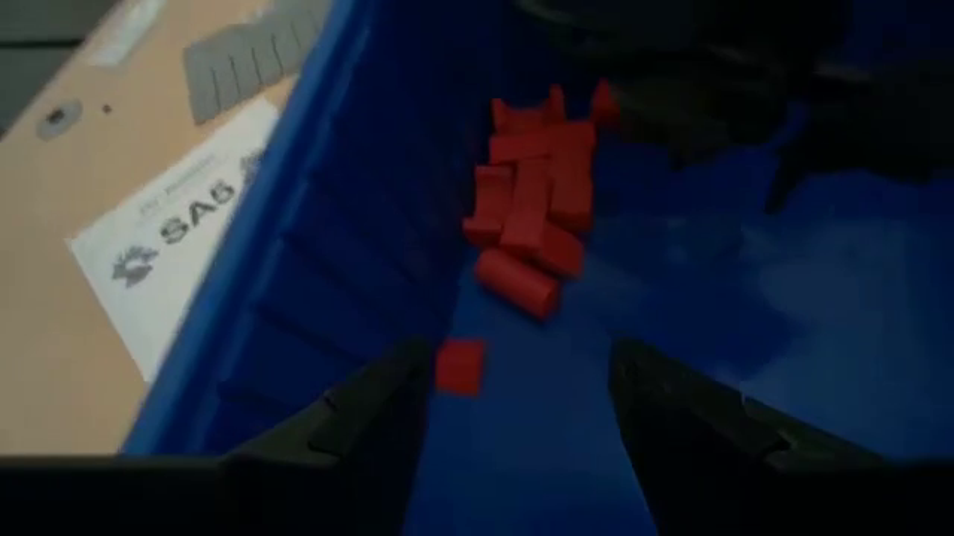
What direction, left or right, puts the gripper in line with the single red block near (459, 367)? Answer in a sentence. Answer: To center on the single red block near (459, 367), the arm must translate left.
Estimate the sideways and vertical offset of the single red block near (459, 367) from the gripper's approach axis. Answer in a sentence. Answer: Aligning the claw with the single red block near (459, 367) in the end effector's frame takes 26 millimetres left and 126 millimetres down.
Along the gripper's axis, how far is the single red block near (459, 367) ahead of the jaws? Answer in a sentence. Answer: The approach-axis offset between the TCP and the single red block near (459, 367) is 204 millimetres.
